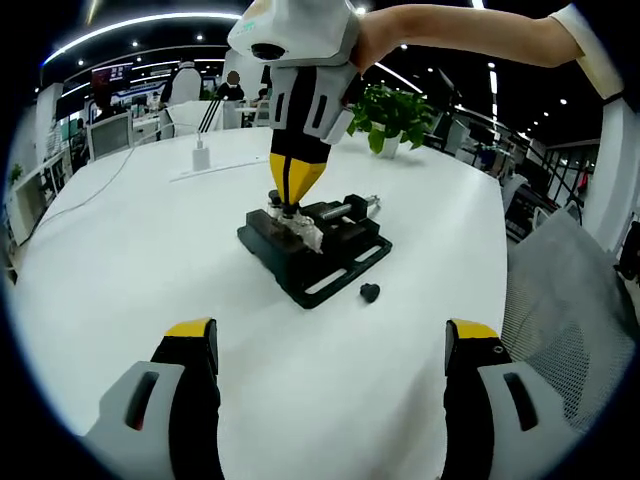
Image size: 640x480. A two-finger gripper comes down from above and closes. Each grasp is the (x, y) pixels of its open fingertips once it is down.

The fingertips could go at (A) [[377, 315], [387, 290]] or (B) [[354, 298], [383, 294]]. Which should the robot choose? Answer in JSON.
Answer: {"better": "B", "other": "slips"}

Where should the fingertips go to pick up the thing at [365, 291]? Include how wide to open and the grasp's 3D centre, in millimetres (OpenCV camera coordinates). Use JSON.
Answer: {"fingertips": [[348, 298], [386, 290]], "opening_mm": 43, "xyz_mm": [40, 59, 197]}

